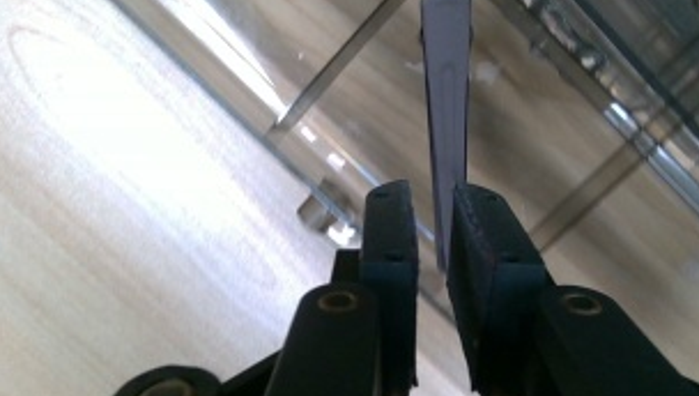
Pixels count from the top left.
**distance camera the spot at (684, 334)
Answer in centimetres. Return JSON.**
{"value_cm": 17.0}

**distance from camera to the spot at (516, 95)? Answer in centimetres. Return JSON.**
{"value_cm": 16.7}

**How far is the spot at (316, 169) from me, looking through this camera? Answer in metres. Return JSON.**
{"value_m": 0.176}

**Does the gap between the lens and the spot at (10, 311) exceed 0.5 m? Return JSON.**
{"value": false}

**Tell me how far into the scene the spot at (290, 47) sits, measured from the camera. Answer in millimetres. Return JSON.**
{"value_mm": 172}

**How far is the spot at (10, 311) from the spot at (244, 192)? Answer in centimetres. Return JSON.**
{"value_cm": 9.9}

